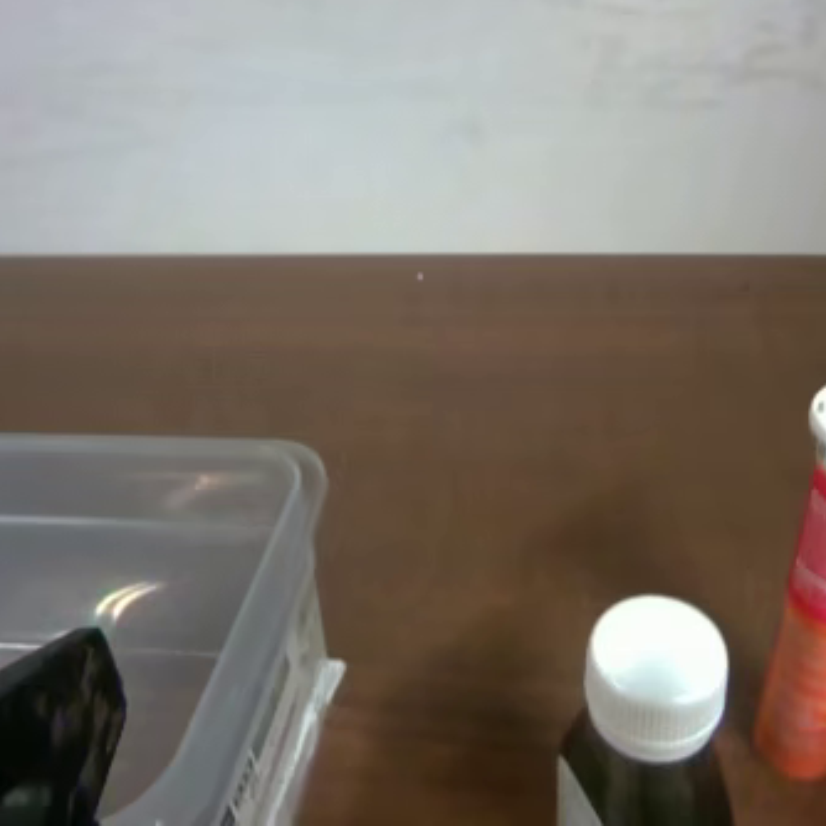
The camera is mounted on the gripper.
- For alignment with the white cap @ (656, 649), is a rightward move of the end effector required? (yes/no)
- Yes
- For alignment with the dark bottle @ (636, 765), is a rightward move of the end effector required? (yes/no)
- Yes
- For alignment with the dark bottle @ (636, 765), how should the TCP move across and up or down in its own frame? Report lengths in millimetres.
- It's 27 millimetres right and 69 millimetres down.
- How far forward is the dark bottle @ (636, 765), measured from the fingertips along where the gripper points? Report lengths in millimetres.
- Roughly 44 millimetres ahead of the tips.
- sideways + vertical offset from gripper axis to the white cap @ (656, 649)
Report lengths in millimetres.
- It's 31 millimetres right and 48 millimetres down in the gripper's frame.
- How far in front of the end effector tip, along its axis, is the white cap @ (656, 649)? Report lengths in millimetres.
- About 55 millimetres along the axis.
